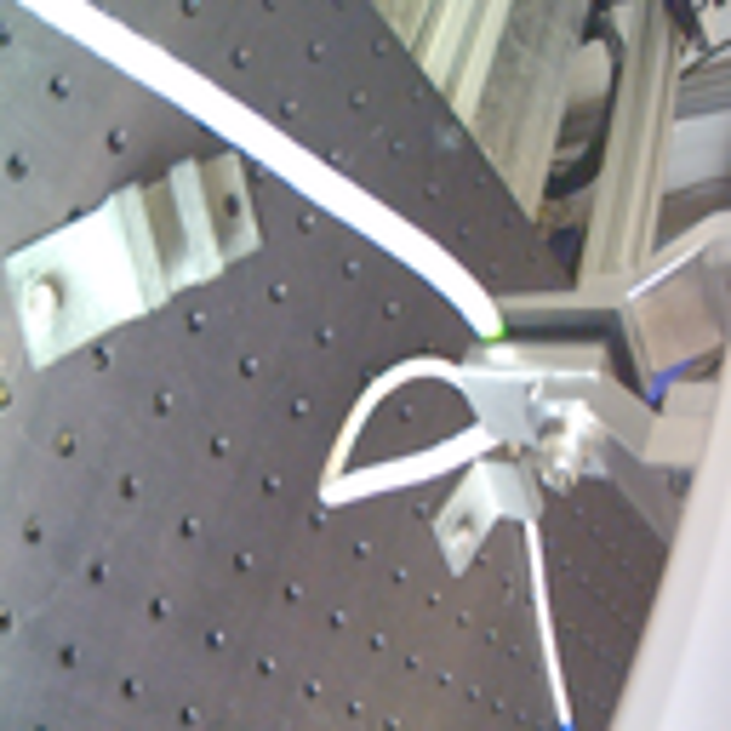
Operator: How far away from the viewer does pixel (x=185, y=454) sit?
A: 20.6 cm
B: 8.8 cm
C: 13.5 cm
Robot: A
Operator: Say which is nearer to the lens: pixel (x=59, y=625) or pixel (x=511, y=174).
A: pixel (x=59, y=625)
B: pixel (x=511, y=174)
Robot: A
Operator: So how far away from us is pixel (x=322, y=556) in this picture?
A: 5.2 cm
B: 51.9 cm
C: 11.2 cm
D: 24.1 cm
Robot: D
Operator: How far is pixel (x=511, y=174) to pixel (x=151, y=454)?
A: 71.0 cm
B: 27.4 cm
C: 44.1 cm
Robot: C
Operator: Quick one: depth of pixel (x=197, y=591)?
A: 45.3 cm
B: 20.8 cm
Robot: B
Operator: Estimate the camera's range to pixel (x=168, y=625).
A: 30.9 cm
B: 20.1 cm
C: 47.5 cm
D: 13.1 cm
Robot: B
